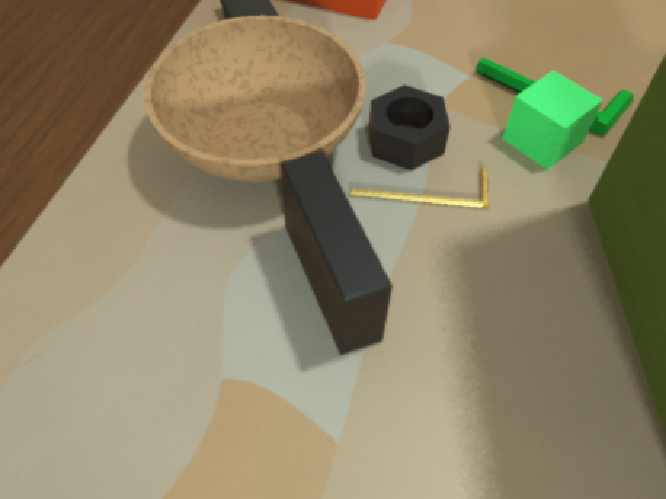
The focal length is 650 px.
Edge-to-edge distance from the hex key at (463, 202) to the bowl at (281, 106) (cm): 2
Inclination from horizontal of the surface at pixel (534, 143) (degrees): 90
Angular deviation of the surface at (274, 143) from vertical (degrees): 90
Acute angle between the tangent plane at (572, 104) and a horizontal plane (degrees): 0
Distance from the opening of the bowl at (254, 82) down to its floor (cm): 3
